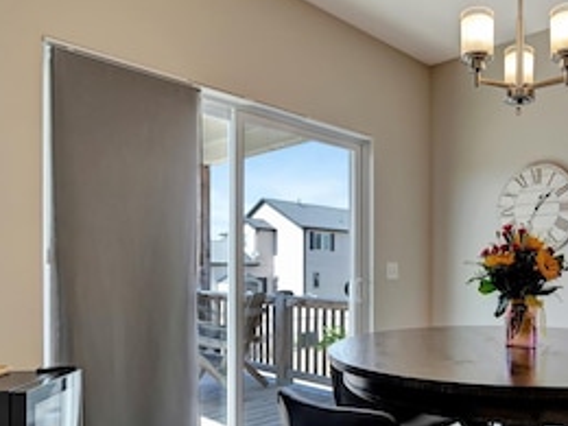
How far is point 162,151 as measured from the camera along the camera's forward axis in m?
2.70

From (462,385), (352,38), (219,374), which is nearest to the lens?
(462,385)

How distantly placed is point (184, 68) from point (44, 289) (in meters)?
1.16

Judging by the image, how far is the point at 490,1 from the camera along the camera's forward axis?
9.77ft

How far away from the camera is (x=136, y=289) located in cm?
260

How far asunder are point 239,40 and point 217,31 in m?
0.12

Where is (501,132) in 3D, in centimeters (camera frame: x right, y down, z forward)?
(149, -56, 344)

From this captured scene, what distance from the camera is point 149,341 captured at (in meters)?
2.60

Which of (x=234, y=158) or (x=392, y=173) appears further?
(x=392, y=173)

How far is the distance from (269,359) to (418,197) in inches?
60.9

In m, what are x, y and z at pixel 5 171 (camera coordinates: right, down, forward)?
(-0.96, -0.13, 2.39)

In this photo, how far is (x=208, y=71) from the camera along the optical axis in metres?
2.91

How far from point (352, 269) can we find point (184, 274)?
1.22 m

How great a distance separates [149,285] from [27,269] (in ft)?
1.47

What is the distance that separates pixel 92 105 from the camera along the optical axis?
257 centimetres

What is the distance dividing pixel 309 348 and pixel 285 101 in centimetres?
164

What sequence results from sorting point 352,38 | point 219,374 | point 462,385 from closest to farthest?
1. point 462,385
2. point 219,374
3. point 352,38

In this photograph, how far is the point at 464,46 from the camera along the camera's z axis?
185cm

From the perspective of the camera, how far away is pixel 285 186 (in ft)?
10.8

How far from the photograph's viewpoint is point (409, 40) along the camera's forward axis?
142 inches

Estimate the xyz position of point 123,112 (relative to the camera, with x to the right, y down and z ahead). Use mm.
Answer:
(-618, -409, 2628)

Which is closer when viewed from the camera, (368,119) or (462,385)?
(462,385)
